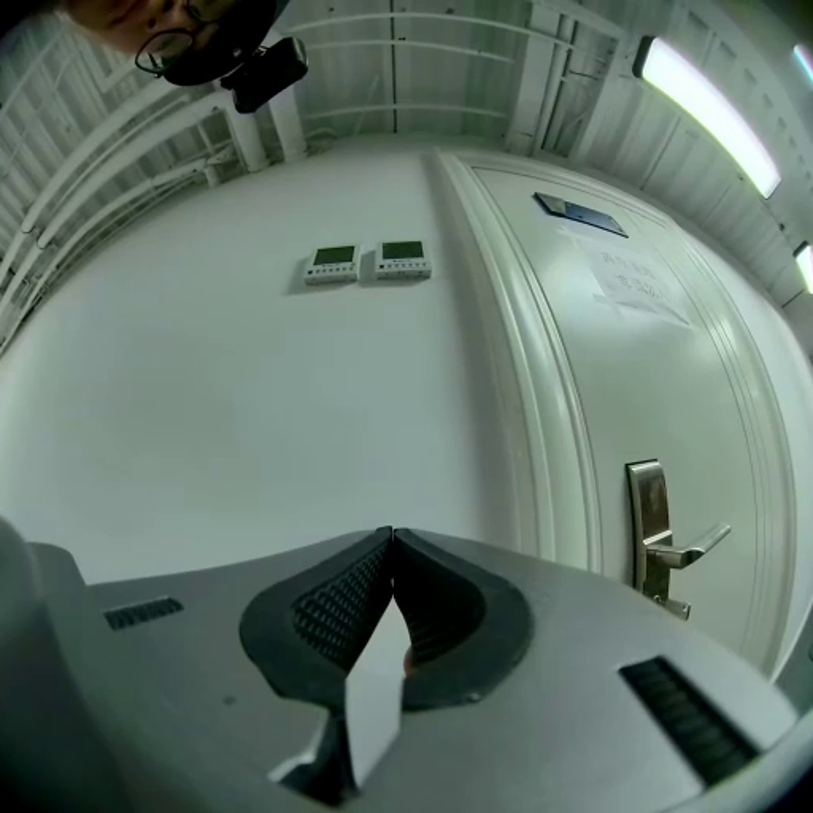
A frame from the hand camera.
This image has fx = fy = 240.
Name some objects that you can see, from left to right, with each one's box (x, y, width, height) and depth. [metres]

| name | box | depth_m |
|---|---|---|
| white wall thermostat | [303, 245, 57, 41] | 0.350 |
| white wall thermostat | [375, 241, 57, 38] | 0.350 |

